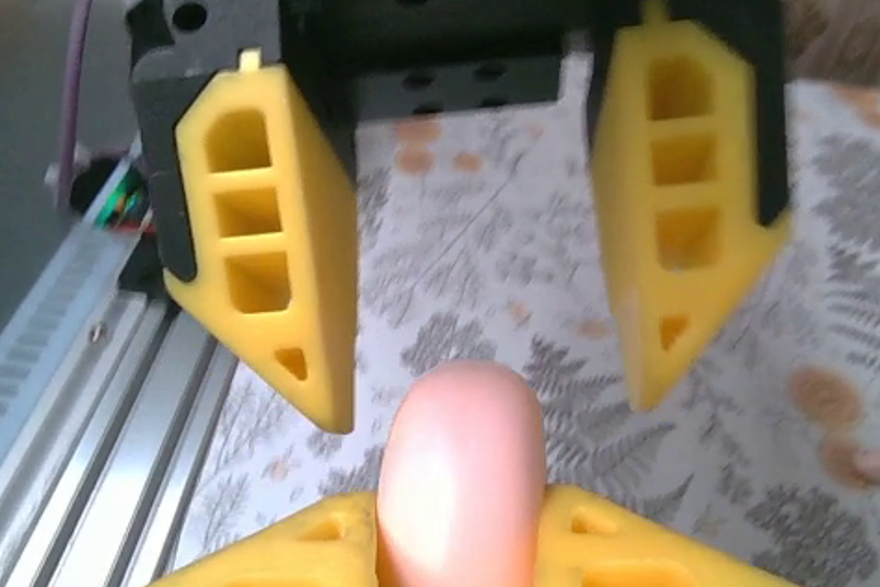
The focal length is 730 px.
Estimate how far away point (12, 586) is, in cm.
29.8
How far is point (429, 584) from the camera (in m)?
0.076
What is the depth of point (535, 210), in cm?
49.6
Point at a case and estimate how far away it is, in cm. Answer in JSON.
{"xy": [459, 478], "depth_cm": 8.0}
